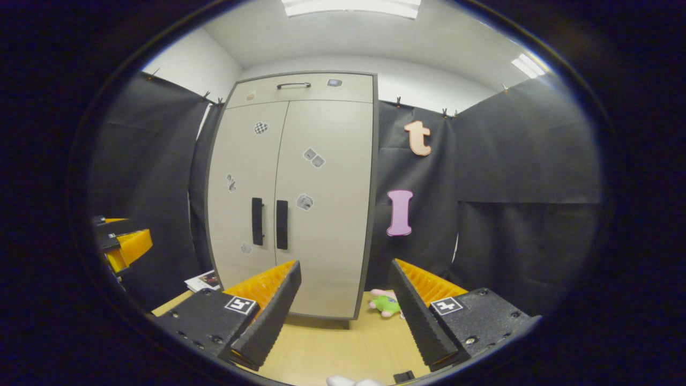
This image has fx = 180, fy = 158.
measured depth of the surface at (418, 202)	36.9 in.
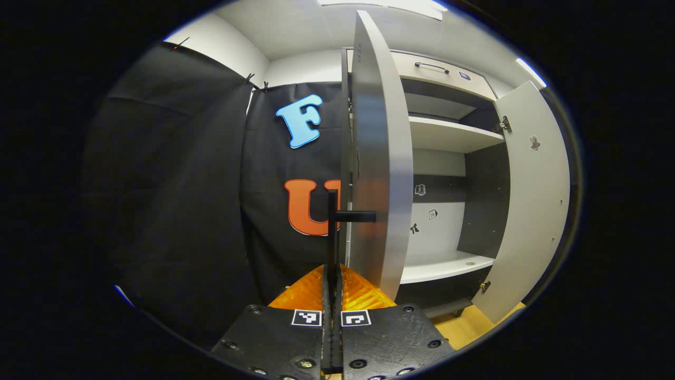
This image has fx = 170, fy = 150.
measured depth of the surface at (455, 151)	18.7 in.
